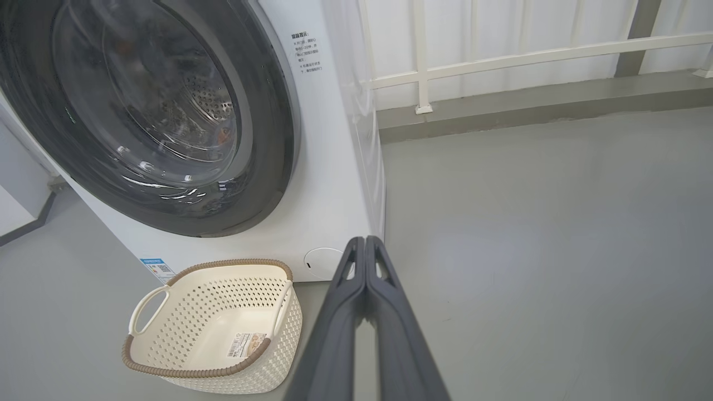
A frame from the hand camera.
Which lies at the greater depth: the spot at <87, 140> or the spot at <420, 18>? the spot at <420, 18>
What is the distance between the spot at <272, 153> and the spot at <87, 140>, measured point to point? 34.6 centimetres
what is distance between the spot at <545, 180> and the spot at <595, 356> 51.2 centimetres
